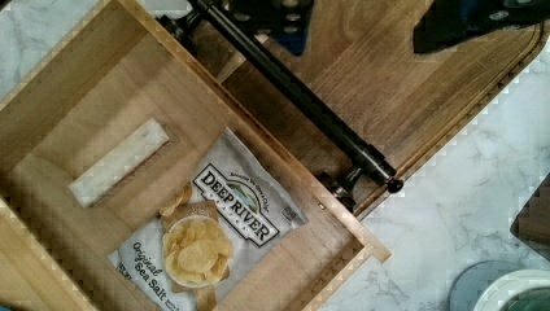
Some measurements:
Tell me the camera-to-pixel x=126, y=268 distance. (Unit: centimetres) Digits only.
40.8
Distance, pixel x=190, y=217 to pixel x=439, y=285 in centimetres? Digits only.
27.7
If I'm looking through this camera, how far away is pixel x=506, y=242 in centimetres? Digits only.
43.4
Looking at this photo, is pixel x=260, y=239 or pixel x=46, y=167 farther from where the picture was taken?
pixel x=46, y=167
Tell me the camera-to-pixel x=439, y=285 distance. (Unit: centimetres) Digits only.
43.5
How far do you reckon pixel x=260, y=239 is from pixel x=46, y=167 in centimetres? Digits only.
26.8
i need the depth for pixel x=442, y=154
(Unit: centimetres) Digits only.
44.7
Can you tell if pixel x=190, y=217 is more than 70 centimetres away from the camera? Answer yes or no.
No
